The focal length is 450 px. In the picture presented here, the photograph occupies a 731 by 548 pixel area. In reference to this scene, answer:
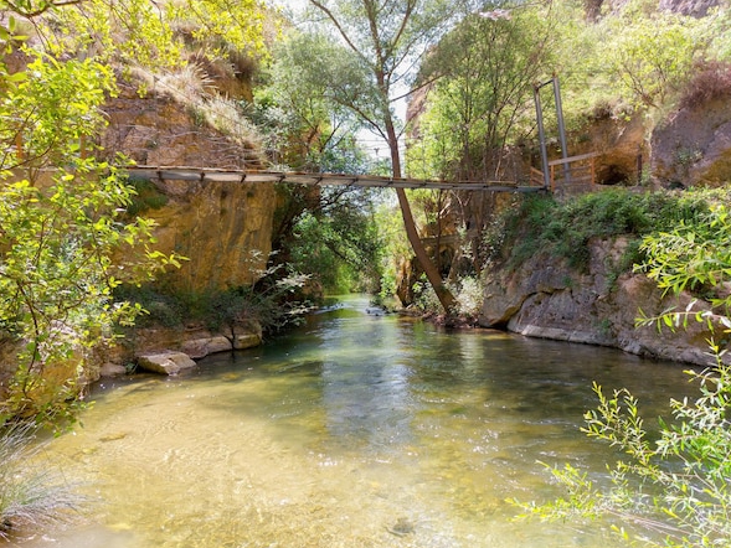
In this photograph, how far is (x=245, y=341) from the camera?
10202 mm

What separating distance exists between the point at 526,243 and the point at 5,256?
35.6 feet

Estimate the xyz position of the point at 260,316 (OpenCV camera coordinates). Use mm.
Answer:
(-2550, 1036, 10952)

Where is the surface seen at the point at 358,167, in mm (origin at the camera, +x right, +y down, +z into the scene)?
(-249, -3511, 15089)

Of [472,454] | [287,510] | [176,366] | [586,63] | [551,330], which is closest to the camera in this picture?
[287,510]

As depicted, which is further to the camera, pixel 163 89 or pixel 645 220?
pixel 163 89

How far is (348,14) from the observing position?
1252 cm

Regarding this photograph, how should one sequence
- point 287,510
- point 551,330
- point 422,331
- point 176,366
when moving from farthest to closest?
1. point 422,331
2. point 551,330
3. point 176,366
4. point 287,510

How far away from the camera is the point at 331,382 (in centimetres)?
647

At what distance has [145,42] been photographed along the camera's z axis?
3705mm

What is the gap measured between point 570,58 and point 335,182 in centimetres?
864

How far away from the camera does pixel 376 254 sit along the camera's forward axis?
56.2ft

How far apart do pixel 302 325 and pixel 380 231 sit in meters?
6.91

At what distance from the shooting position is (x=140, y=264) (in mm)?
2394

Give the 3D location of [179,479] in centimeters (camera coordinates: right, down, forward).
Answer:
(-142, 156, 343)

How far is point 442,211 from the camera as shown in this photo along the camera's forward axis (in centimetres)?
1710

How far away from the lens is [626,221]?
898 cm

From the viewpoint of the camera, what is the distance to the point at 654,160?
11403 mm

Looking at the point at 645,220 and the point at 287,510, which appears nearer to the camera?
the point at 287,510

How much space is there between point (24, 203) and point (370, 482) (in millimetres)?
2733

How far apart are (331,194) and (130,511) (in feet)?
43.2

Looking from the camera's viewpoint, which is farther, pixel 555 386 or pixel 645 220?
pixel 645 220

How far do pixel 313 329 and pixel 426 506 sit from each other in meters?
10.3
